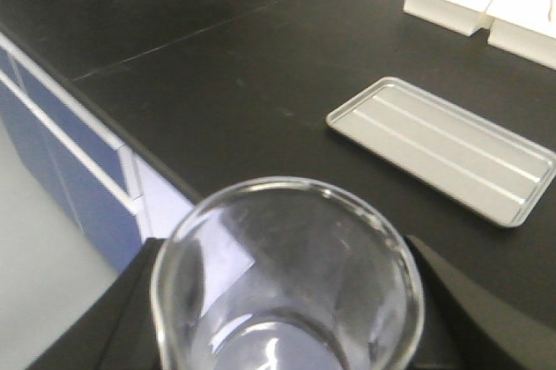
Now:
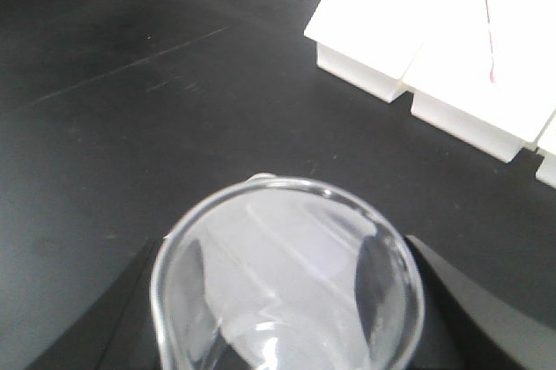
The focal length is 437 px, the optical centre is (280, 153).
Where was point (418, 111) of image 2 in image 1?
[494, 40]
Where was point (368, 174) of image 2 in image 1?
[465, 80]
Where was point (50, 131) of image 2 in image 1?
[214, 52]
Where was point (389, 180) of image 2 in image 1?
[481, 83]
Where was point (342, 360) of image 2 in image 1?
moved
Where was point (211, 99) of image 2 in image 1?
[326, 33]
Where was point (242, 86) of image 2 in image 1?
[348, 25]
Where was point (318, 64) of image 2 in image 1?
[404, 10]
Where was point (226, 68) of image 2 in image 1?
[330, 13]
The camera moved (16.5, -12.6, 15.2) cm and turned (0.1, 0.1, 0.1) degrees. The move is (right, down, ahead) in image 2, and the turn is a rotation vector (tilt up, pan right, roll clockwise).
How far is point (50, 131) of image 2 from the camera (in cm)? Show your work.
Same point in image 1: (214, 52)
Lens distortion: small
With the camera's turn undone = (214, 52) rotated by (-0.1, -0.1, -0.1) degrees = (213, 53)
Parallax in x = 213 - 50 = 163 px
Pixels from centre = 213 - 280 = -67 px
Depth = (focal length * move right - pixels from centre * move ahead) / parallax = (437 * 16.5 - (-67) * 15.2) / 163 = (7210.5 - (-1018.4)) / 163 = 8228.9 / 163 = 50.5 cm
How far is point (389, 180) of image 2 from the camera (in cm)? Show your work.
Same point in image 1: (481, 83)
Lens distortion: small
With the camera's turn undone = (481, 83) rotated by (-0.1, -0.1, -0.1) degrees = (480, 83)
Parallax in y = 83 - 180 = -97 px
Pixels from centre = 83 - 153 = -70 px
Depth = (focal length * move down - pixels from centre * move ahead) / parallax = (437 * (-12.6) - (-70) * 15.2) / (-97) = (-5506.2 - (-1064)) / (-97) = -4442.2 / (-97) = 45.8 cm
